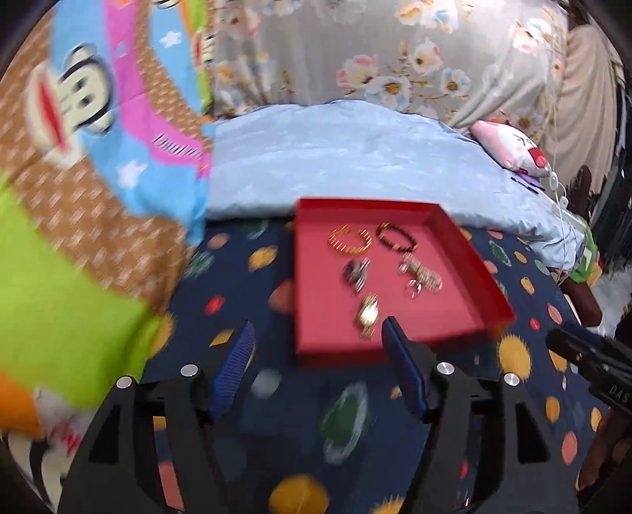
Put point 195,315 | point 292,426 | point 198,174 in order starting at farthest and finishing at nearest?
point 198,174 → point 195,315 → point 292,426

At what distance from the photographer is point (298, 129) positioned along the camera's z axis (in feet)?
2.314

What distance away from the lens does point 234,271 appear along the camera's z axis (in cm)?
30.7

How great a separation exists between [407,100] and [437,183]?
0.731 m

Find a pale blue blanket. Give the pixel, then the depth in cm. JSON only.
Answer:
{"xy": [356, 158], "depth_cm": 52.7}

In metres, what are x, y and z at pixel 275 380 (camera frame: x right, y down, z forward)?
(-0.038, 0.115, 0.203)

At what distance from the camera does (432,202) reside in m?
0.402

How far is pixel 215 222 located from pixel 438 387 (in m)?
0.400

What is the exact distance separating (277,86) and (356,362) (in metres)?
1.091

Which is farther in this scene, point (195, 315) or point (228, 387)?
point (195, 315)

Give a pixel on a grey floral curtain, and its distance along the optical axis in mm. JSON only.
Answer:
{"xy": [395, 59], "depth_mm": 749}

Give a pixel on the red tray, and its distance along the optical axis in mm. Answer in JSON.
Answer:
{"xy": [466, 253], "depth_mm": 300}

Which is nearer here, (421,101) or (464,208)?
(464,208)

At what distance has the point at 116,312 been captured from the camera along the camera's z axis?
181 millimetres

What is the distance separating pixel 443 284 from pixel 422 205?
14.4 cm

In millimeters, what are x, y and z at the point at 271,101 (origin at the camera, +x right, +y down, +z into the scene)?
(-201, -701, 923)

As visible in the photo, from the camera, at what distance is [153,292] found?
0.239 meters

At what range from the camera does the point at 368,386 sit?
0.657 ft

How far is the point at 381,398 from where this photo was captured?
191 mm

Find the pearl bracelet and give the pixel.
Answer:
[425,273]

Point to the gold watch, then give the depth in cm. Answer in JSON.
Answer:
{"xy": [368, 314], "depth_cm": 24.7}

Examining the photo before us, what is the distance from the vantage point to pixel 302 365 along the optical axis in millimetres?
206
